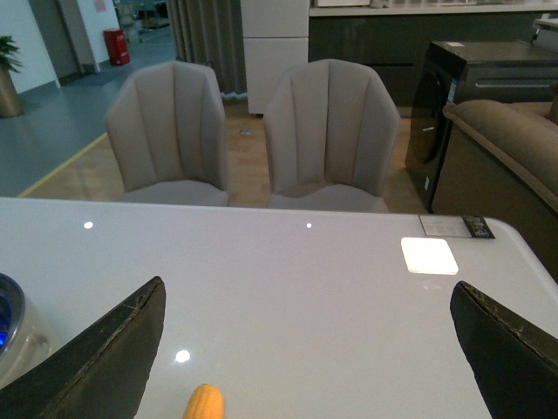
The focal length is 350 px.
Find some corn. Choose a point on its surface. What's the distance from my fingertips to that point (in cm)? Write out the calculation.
Where the fingertips would meet: pixel (306, 291), depth ≈ 10.0 cm
Corn: pixel (206, 405), depth ≈ 37.0 cm
Ahead = object depth − fingertip depth = 37.0 − 10.0 = 27.0 cm
Right of the fingertips ≈ -8.6 cm
Down from the fingertips ≈ 18.3 cm
Straight-line distance = √(ahead² + right² + down²) = √(27.0² + (-8.6)² + 18.3²) = 33.7 cm
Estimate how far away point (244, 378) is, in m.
0.449
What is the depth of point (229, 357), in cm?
47.7
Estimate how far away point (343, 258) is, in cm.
65.2
